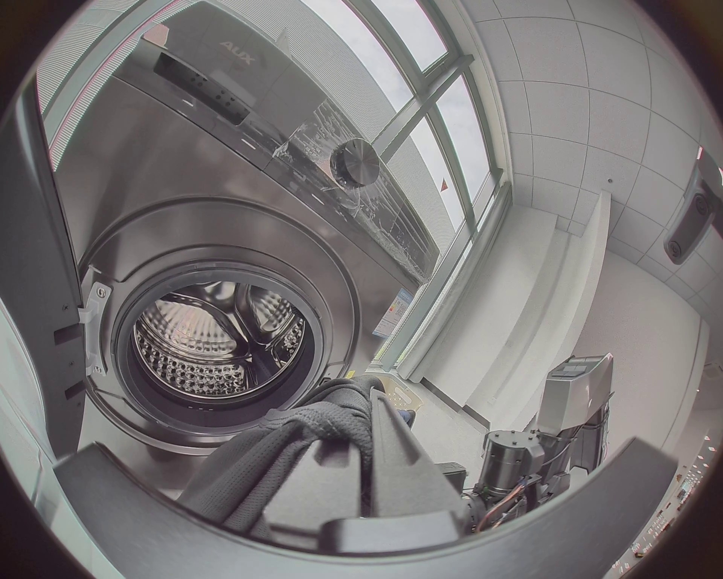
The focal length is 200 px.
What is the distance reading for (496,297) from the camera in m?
2.052

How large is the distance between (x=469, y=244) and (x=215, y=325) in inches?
96.94

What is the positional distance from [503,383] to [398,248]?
2.370 metres

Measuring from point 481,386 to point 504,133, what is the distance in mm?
2802

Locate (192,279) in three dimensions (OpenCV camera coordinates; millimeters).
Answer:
(-182, -10, 170)

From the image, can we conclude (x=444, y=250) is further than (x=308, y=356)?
Yes

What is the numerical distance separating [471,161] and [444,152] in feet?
1.879

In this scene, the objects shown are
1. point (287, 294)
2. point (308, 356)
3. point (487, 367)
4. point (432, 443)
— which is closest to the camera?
point (287, 294)

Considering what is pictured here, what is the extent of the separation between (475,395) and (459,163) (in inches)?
94.91

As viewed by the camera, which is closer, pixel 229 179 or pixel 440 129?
pixel 229 179

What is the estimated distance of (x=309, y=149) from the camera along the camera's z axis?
180mm

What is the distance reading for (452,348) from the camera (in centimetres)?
212.8

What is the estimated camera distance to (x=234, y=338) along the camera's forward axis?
521 millimetres

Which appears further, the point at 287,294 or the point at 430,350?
the point at 430,350

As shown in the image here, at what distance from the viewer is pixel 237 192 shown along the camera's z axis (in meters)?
0.165

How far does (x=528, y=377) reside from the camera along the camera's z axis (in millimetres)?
1620

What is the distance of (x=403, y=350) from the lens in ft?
6.890

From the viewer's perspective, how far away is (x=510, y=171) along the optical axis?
184.4 centimetres

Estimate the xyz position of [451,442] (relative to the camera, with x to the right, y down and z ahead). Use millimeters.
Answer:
(735, 1247, 1247)

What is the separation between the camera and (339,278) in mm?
296

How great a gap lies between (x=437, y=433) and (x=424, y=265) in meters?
1.608

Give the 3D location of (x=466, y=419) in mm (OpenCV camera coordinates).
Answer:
(1151, 1432, 1734)

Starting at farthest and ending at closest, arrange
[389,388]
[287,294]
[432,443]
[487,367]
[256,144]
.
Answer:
1. [487,367]
2. [432,443]
3. [389,388]
4. [287,294]
5. [256,144]
